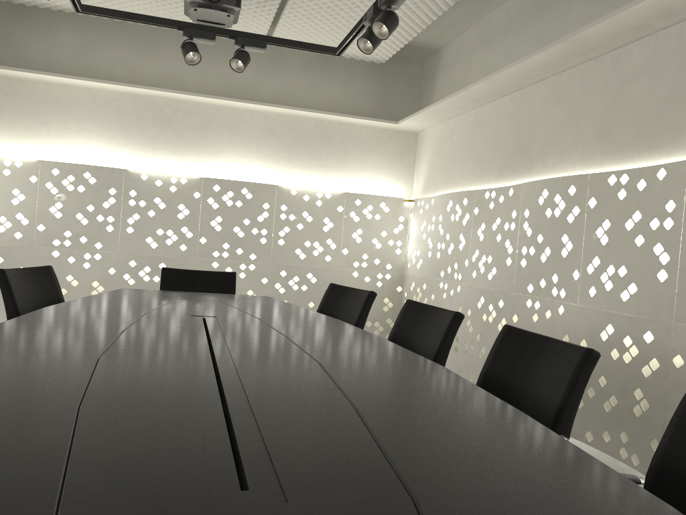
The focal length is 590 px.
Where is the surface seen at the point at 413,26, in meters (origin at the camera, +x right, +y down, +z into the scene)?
(0.48, -1.58, 4.07)

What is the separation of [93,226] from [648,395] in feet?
12.8

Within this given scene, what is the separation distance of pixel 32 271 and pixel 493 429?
227 cm

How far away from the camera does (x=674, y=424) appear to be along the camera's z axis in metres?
1.14

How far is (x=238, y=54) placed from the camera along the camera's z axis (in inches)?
130

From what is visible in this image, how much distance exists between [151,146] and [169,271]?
6.12 feet

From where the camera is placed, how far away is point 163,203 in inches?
190

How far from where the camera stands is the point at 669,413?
2357 mm

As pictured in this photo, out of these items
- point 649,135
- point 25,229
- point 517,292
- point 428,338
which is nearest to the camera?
point 428,338

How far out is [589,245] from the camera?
289 cm

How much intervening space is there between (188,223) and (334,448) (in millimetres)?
4080

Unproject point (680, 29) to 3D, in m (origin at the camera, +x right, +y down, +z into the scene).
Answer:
(1.44, -0.97, 2.53)

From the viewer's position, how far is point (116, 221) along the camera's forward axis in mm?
4606

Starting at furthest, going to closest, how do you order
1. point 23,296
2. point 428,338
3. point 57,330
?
1. point 23,296
2. point 428,338
3. point 57,330

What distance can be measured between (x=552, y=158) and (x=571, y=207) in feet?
1.45

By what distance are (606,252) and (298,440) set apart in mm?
2283

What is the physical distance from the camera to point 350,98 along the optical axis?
5.19 metres

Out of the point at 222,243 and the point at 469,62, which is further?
the point at 222,243

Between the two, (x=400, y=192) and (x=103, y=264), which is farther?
(x=400, y=192)

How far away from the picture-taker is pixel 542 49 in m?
3.03

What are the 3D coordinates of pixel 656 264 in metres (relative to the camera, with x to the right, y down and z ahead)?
(1.30, 0.03, 2.47)

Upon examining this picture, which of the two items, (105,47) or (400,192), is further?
(400,192)

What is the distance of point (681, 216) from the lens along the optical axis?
2.37 m
